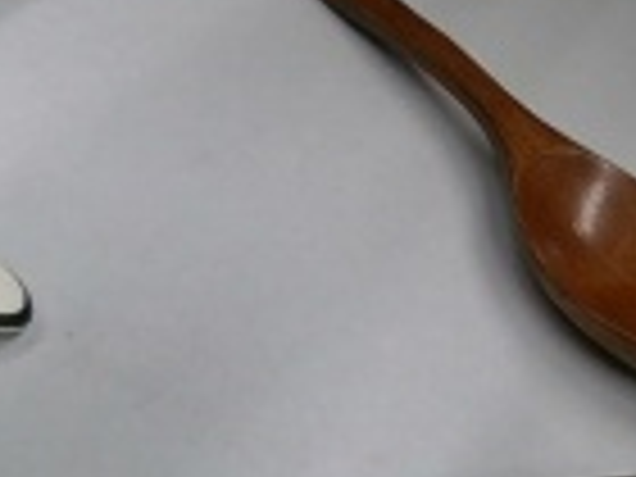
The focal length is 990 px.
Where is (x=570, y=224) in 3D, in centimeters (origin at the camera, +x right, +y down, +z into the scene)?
(4.6, -0.2, 18.6)

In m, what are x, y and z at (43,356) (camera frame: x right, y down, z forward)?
(-0.045, 0.019, 0.160)

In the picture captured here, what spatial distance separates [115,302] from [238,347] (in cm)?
2.3

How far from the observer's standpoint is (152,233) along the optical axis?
0.182 metres

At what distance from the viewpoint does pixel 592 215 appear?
0.188m

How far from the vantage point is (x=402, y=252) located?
0.191 metres

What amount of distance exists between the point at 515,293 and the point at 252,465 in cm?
6.5

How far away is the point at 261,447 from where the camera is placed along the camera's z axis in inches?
6.14

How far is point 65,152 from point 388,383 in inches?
3.07

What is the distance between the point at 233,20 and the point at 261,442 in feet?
0.371

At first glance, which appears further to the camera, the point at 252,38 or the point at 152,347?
the point at 252,38

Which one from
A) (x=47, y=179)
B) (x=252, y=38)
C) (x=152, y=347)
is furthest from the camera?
(x=252, y=38)

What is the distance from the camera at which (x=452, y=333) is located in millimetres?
179

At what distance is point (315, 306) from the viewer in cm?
17.8

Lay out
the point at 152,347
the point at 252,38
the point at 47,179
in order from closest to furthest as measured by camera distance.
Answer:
the point at 152,347
the point at 47,179
the point at 252,38

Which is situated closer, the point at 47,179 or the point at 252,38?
the point at 47,179

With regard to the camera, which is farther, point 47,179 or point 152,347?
point 47,179

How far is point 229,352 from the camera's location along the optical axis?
0.550 ft

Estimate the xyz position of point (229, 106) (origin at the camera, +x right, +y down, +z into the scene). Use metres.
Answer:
(-0.019, -0.028, 0.211)

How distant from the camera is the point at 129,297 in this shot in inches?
6.74

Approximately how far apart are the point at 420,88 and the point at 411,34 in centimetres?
1.2

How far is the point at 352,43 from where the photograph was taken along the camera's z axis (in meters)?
0.233
